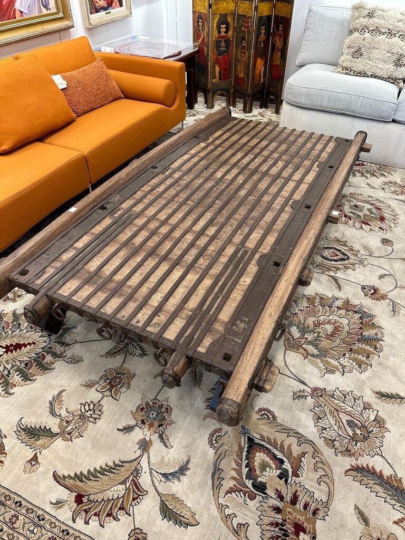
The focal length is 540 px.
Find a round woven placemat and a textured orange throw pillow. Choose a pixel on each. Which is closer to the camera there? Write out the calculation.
Round woven placemat: pixel (149, 49), depth ≈ 375.4 cm
Textured orange throw pillow: pixel (90, 88), depth ≈ 317.3 cm
Comparison: 317.3 < 375.4
Answer: textured orange throw pillow
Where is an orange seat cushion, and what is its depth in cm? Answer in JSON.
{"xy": [114, 134], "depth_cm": 297.0}
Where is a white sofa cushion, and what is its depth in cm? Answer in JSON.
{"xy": [341, 93], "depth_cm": 328.2}
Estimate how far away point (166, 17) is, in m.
4.305
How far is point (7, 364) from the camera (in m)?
2.259
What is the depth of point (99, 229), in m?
2.331
